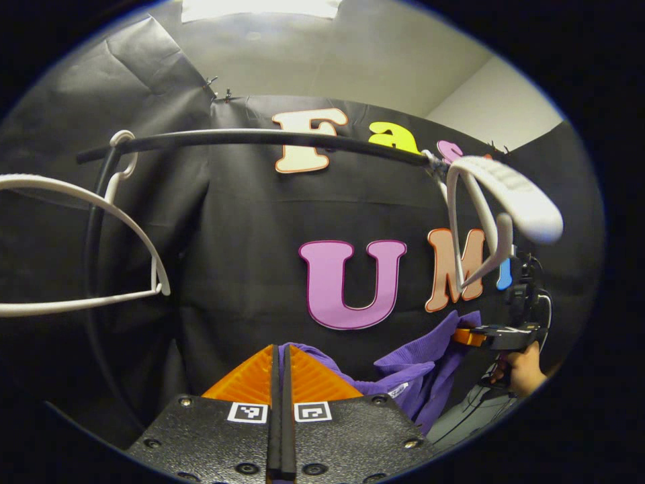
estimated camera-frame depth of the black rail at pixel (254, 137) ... 17 cm
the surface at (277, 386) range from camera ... 8 cm
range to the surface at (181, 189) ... 41 cm
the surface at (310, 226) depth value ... 58 cm
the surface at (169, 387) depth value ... 30 cm
